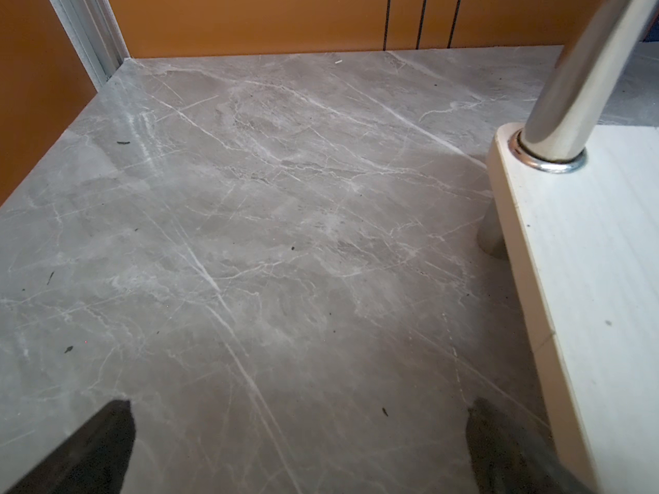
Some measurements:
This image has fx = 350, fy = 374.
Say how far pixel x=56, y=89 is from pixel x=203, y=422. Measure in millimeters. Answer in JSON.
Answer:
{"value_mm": 367}
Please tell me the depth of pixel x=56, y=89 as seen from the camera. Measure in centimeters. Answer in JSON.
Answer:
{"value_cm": 33.2}
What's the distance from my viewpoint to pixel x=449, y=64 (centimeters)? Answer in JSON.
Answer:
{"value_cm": 34.7}
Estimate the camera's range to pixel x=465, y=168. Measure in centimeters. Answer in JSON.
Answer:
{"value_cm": 25.9}
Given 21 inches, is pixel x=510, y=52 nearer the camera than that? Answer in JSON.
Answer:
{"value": true}
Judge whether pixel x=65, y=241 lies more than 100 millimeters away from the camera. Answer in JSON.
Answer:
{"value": true}
